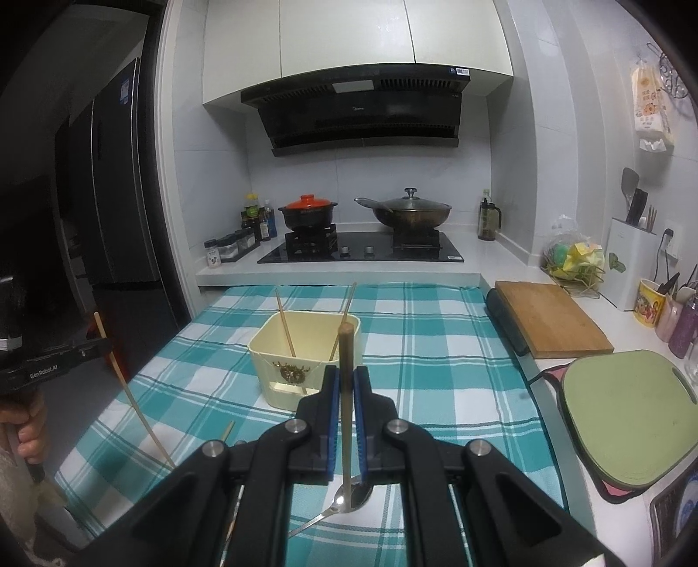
Input: The red-lidded pot — how wide is it in reality?
Output: 20.3 cm
Input: How far does the wooden cutting board located at (550, 321) sit from the wok located at (406, 214)?
Output: 60.4 cm
Input: Hey, which is nearer the camera, the stove or the wooden cutting board?
Output: the wooden cutting board
Input: Depth of the wok from the viewer?
Output: 88.5 cm
